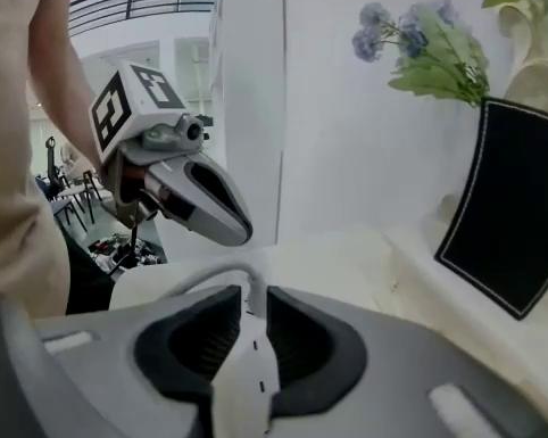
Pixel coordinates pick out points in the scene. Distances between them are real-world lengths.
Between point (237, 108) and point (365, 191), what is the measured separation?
0.58 metres

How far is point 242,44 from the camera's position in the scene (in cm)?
47.8

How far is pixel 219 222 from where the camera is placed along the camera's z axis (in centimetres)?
15.0

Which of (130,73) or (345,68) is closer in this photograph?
(130,73)

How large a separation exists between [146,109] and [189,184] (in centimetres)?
7.7

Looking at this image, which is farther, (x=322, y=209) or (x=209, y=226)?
(x=322, y=209)

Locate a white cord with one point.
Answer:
(212, 270)

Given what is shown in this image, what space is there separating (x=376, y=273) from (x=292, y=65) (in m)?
0.75

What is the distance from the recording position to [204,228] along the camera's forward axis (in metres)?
0.15

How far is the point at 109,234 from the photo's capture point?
1390mm

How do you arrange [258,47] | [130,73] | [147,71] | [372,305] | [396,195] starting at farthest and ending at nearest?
[258,47], [396,195], [372,305], [147,71], [130,73]

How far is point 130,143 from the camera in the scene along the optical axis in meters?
0.11

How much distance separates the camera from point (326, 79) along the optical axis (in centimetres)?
39.2

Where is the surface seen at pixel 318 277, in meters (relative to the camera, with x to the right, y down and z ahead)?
(0.063, 0.081, 0.236)

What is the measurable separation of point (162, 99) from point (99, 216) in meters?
2.71

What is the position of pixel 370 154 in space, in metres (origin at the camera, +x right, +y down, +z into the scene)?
(0.208, -0.133, 0.331)

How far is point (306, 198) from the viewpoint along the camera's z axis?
640 mm

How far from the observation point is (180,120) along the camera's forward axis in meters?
0.15
